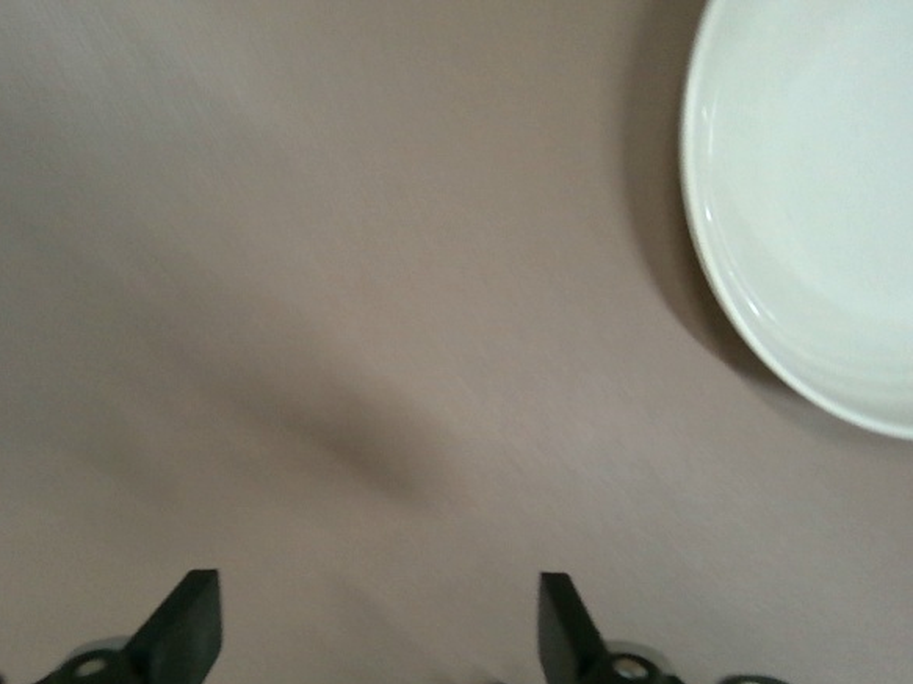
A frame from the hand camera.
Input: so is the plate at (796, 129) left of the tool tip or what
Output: no
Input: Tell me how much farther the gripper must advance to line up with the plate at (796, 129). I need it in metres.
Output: 0.054 metres
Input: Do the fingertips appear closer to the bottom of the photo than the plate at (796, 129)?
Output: yes
